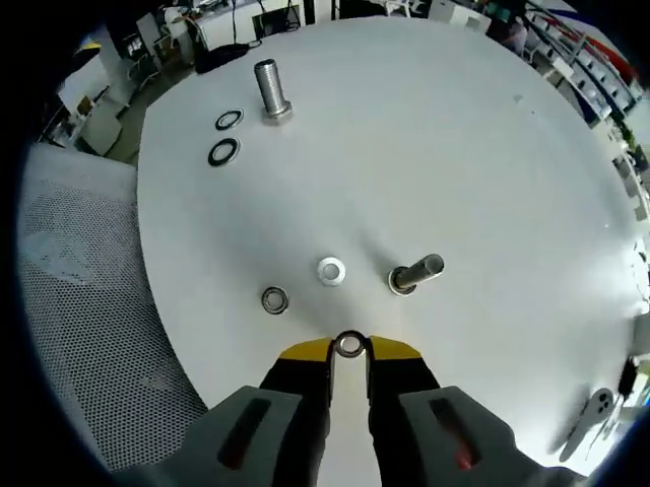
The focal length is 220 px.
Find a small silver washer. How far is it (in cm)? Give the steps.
Location: (330, 269)
Edge pixels: (331, 257), (331, 285)
Apparent size = 285 - 257 = 28 px
Real size ≈ 1.9 cm
Distance = focal length × real size / apparent size = 220 × 1.9 / 28 = 14.9 cm
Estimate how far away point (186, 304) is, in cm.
13.3
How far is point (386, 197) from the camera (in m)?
0.155
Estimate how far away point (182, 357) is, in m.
0.120
